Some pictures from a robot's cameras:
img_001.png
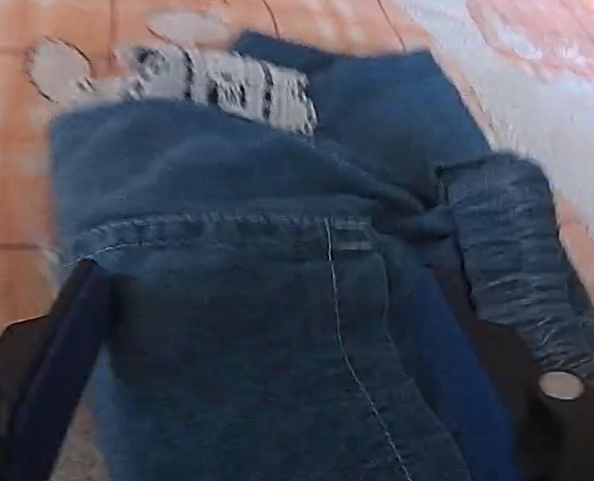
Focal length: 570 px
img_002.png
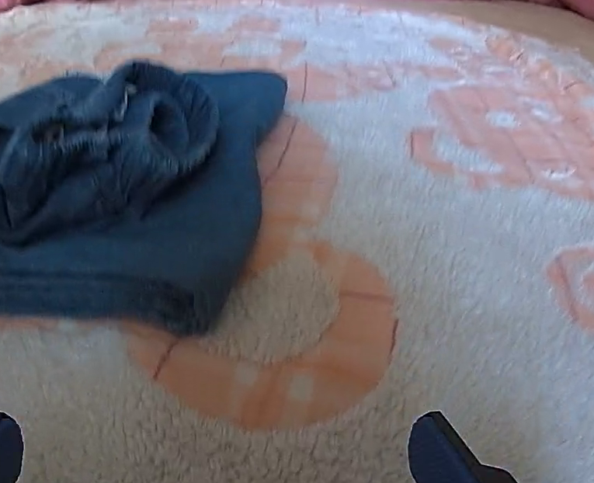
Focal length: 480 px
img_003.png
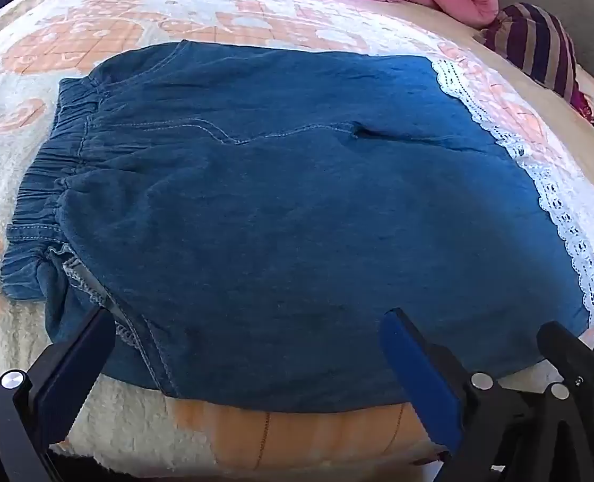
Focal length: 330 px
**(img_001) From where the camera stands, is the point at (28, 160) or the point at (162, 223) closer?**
the point at (162, 223)

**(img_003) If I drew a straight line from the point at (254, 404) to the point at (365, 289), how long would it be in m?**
about 0.082 m

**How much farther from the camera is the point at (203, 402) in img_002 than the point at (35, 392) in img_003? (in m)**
0.091 m

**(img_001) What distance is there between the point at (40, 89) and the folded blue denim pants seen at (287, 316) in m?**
about 0.121 m

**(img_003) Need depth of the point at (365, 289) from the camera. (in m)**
about 0.173 m

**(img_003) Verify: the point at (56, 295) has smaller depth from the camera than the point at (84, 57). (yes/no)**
yes

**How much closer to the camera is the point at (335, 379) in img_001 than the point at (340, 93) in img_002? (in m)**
0.229 m

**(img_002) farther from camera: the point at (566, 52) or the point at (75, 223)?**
the point at (566, 52)

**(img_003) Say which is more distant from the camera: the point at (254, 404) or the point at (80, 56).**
the point at (80, 56)

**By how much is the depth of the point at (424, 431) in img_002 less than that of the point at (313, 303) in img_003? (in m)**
0.059 m

